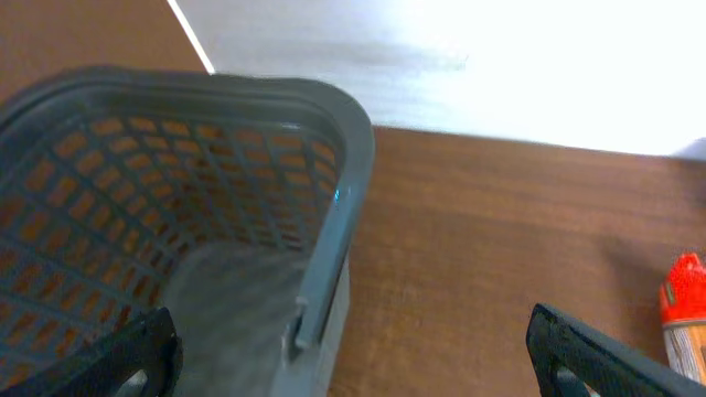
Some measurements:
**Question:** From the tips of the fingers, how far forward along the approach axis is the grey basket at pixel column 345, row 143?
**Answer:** Roughly 5.7 in

